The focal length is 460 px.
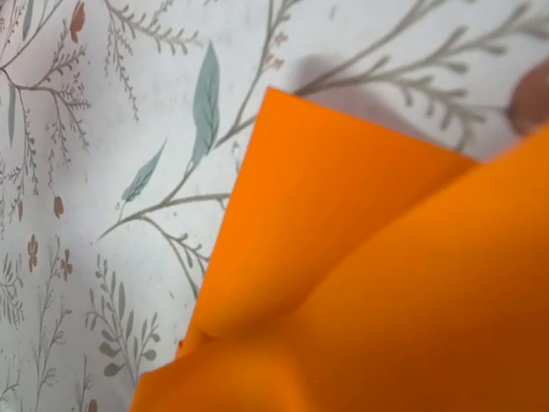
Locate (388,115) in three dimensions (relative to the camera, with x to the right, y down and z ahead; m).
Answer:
(0.018, -0.014, 0.086)

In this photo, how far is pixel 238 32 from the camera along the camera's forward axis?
0.11m

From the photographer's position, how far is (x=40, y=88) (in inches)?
8.34

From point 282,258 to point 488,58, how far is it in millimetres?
43

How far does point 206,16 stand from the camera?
0.12 meters

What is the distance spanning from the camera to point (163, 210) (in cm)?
13.0

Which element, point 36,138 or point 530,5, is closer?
point 530,5

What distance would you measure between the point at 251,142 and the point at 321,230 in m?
0.02

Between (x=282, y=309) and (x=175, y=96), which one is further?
(x=175, y=96)

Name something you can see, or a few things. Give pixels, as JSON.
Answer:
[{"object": "buckled paper plane", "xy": [433, 291]}]

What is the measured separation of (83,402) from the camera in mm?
159

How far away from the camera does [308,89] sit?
0.10 meters

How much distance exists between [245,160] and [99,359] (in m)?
0.10

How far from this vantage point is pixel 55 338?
0.593 ft

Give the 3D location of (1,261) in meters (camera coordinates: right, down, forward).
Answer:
(-0.166, 0.031, 0.247)

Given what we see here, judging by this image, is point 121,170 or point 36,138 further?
point 36,138

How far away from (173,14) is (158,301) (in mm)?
79

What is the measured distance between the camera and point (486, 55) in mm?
76
